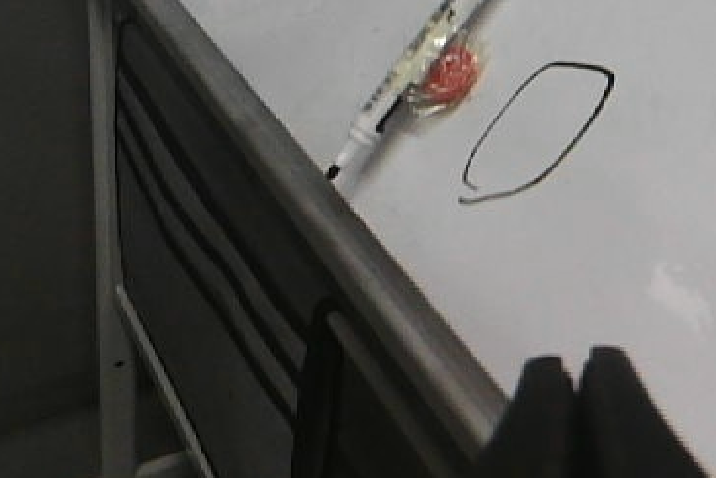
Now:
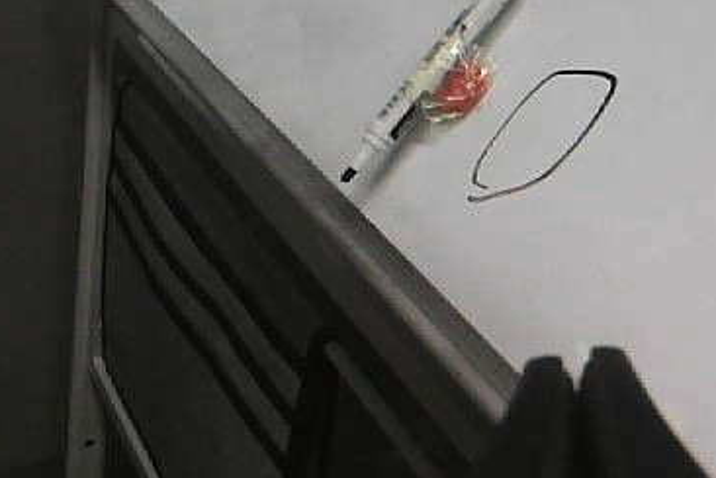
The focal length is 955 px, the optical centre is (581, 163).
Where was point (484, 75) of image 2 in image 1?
[474, 62]
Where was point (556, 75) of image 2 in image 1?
[551, 66]
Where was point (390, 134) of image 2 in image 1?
[375, 128]
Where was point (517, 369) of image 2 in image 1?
[508, 387]
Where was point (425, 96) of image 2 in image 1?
[411, 89]
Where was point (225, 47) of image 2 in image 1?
[213, 7]
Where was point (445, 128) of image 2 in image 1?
[434, 119]
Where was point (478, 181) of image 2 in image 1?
[468, 181]
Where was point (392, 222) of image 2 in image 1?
[381, 220]
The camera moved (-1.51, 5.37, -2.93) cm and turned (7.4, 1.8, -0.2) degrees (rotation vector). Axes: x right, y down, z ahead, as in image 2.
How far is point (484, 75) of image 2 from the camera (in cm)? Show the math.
Same point in image 1: (474, 62)
Lens distortion: small
Without the rotation = (474, 62) rotated by (-7.4, -1.8, 0.2) degrees = (444, 185)
Disparity in y = 185 - 75 = 110 px
Pixels from centre = 185 - 163 = 22 px
Depth = (focal length × move down - pixels from centre × move ahead) / disparity = (955 × 5.37 - 22 × (-2.93)) / 110 = (5128.35 - (-64.46)) / 110 = 5192.81 / 110 = 47.2 cm
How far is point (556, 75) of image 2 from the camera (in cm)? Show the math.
Same point in image 1: (551, 66)
Lens distortion: small
Without the rotation = (551, 66) rotated by (-7.4, -1.8, 0.2) degrees = (521, 189)
Disparity in y = 189 - 75 = 114 px
Pixels from centre = 189 - 163 = 26 px
Depth = (focal length × move down - pixels from centre × move ahead) / disparity = (955 × 5.37 - 26 × (-2.93)) / 114 = (5128.35 - (-76.18)) / 114 = 5204.53 / 114 = 45.7 cm
